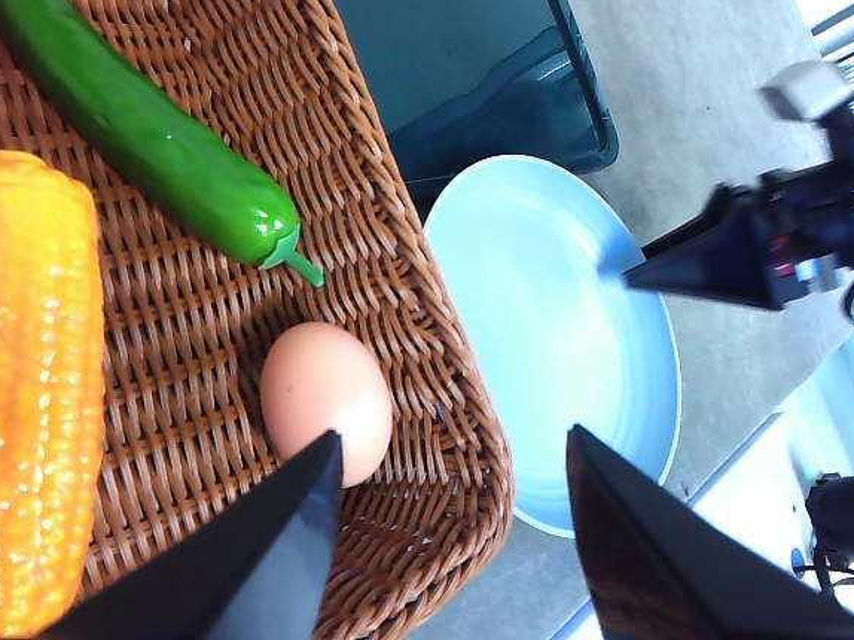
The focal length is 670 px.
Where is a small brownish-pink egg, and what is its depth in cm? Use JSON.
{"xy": [328, 398], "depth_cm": 23.2}
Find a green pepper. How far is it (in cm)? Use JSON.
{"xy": [133, 119], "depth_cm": 22.9}
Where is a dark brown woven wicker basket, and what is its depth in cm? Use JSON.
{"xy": [414, 299], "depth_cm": 26.1}
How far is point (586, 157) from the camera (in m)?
0.458
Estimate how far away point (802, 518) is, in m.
0.513
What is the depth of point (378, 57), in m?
0.358
